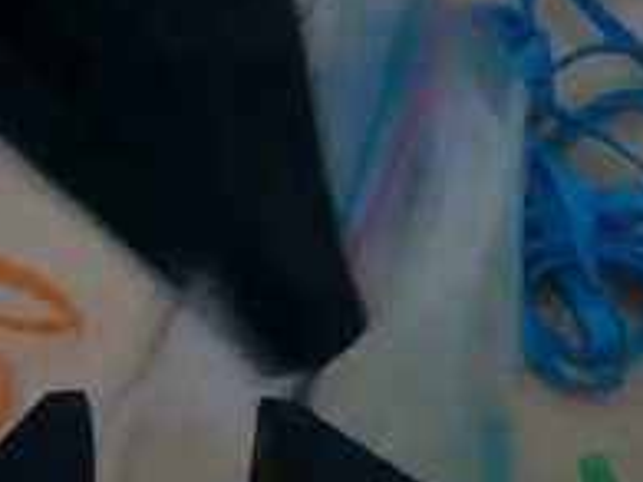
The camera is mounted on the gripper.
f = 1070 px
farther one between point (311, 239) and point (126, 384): Point (126, 384)
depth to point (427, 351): 31.4 cm
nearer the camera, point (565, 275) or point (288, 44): Point (288, 44)
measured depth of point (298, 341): 12.5 cm
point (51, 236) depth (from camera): 35.2 cm
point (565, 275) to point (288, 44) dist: 19.8 cm
